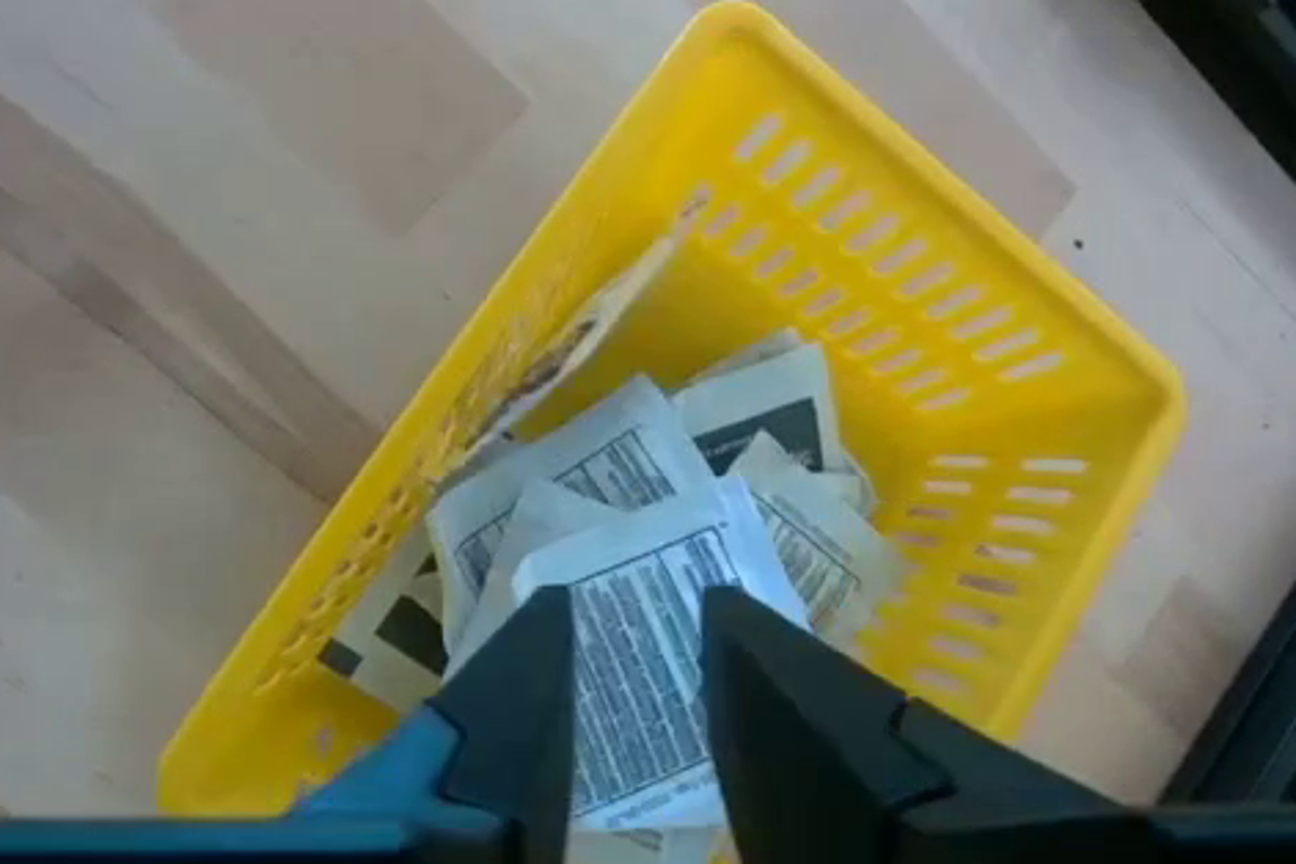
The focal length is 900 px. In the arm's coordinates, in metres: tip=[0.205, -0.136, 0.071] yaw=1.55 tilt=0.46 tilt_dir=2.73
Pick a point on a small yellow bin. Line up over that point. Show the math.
Small yellow bin: at (1016, 350)
Spot straight below the gripper: (600, 612)
Error right in the image ≈ 0.086 m
Error up in the image ≈ 0.048 m
Image right, in the arm's axes = (cos(yaw), sin(yaw)) = (cos(1.55), sin(1.55)) = (0.021, 1.000)
Image up, in the arm's axes = (-sin(yaw), cos(yaw)) = (-1.000, 0.021)
Move = error right × image right + error up × image up = 0.086 × (0.021, 1.000) + 0.048 × (-1.000, 0.021) = (-0.046, 0.087) m
New position = tip + move = (0.205, -0.136) + (-0.046, 0.087) = (0.159, -0.049) m
Length of the move = √((-0.046)² + 0.087²) = 0.098 m
Lined up already (within 0.02 m)? 0.098 ≥ 0.02, so no
